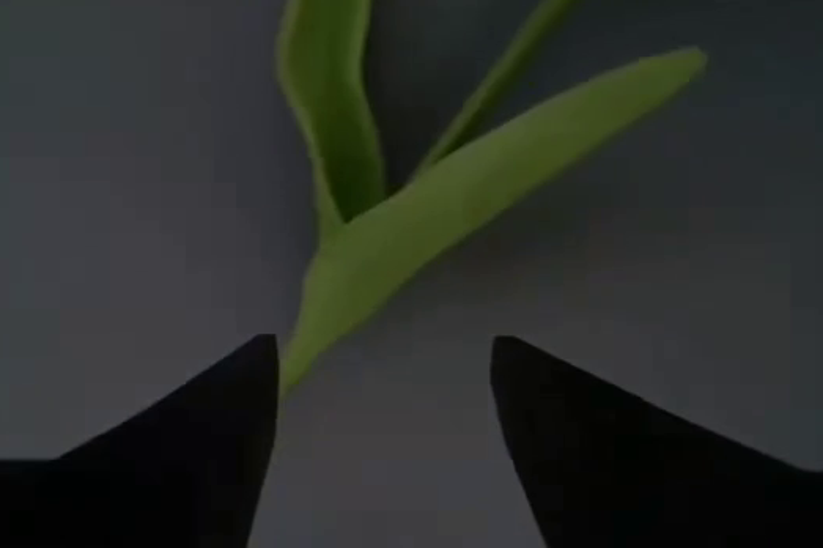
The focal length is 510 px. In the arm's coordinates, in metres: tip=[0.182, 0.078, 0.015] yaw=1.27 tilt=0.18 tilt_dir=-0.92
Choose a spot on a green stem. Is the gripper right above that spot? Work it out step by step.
Green stem: pixel (361, 240)
Going straight down, the gripper lands at: (393, 278)
Gap right in the image: about -0.007 m
Gap up in the image: about 0.020 m
Image right, in the arm's axes = (cos(yaw), sin(yaw)) = (cos(1.27), sin(1.27)) = (0.296, 0.955)
Image up, in the arm's axes = (-sin(yaw), cos(yaw)) = (-0.955, 0.296)
Move = gap right * image right + gap up * image up = -0.007 * (0.296, 0.955) + 0.020 * (-0.955, 0.296) = (-0.021, -0.001) m
Target = tip + move = (0.182, 0.078) + (-0.021, -0.001) = (0.161, 0.077) m
Distance to move = sqrt((-0.021)^2 + (-0.001)^2) = 0.021 m
Lined up (within 0.02 m)? 0.021 >= 0.02, so no
